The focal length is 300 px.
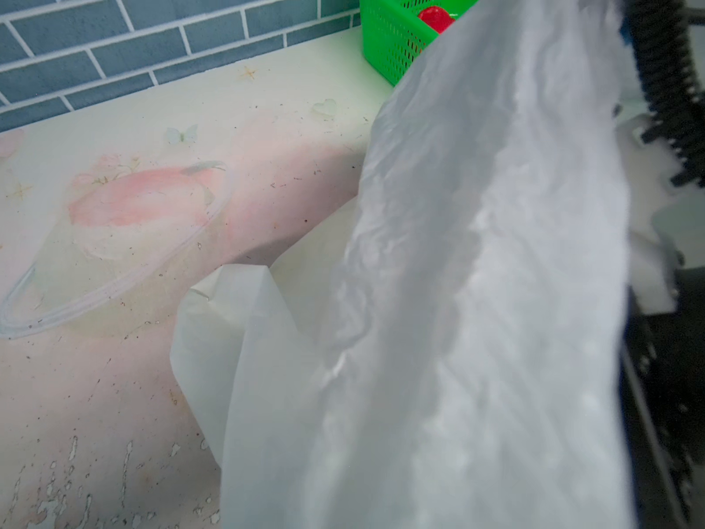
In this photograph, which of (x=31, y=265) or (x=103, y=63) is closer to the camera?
(x=31, y=265)

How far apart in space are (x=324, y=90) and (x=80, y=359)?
0.426 meters

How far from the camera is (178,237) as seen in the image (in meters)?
0.303

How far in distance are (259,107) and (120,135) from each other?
0.605ft

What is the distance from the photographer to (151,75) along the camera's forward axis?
43.0 cm

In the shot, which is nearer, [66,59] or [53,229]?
[53,229]

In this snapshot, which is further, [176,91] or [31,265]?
[176,91]

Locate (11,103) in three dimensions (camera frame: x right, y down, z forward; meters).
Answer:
(-0.448, -0.199, 0.354)

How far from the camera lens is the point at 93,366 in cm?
23.3

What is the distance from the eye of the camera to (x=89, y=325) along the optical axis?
0.817ft

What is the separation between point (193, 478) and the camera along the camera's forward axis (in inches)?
8.12

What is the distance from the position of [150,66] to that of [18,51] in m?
0.143

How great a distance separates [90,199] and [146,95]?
17.6cm

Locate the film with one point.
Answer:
(477,274)

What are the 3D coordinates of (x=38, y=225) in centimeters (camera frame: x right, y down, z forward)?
(-34.7, -4.1, 29.1)

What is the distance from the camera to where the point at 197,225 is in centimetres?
31.3

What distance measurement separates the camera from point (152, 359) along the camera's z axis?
24.3 centimetres

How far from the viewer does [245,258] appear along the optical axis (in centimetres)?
30.0
